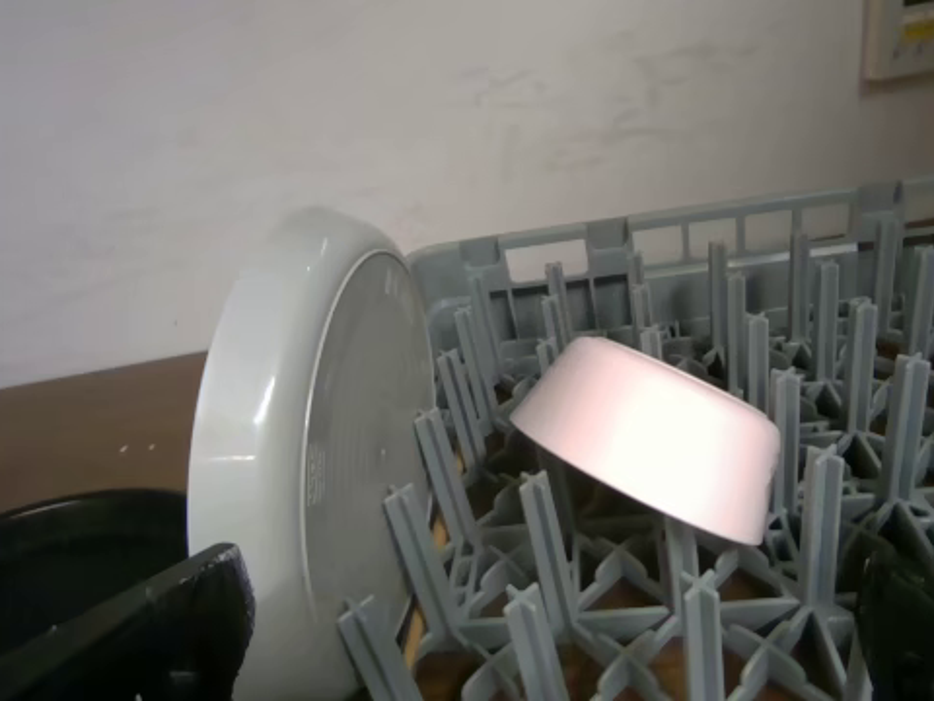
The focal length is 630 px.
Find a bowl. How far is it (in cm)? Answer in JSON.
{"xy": [648, 439], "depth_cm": 23.6}
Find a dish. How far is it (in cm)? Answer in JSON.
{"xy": [308, 448], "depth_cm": 20.1}
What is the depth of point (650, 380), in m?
0.247
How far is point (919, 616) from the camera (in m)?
0.079
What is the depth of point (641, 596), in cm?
28.9
